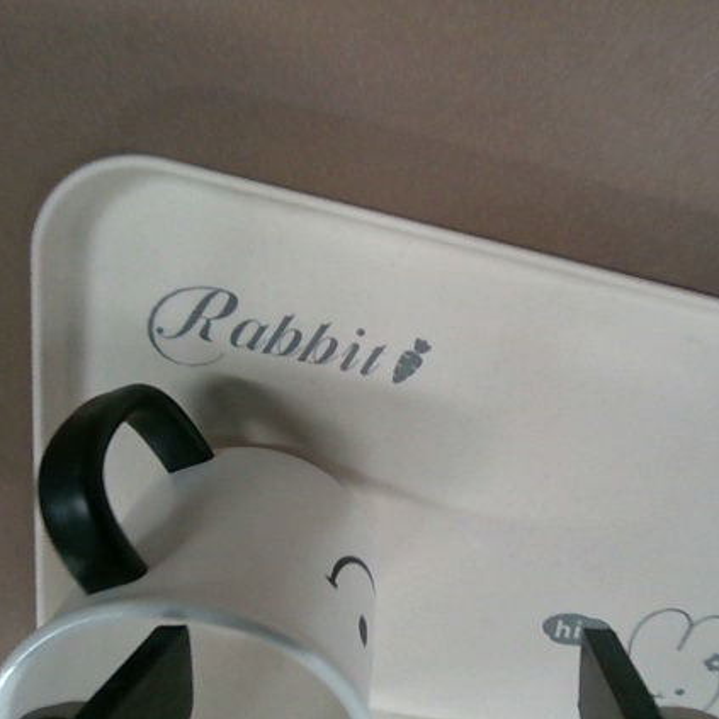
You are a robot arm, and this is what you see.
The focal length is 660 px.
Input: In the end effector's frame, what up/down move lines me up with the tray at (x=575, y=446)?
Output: Up 46mm.
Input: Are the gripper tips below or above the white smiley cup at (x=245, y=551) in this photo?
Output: Below.
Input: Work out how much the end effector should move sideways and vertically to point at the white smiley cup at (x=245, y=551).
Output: Left 35mm, then up 28mm.
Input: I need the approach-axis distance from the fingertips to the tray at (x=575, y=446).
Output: About 63mm.
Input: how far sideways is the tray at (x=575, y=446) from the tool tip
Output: Right 60mm.
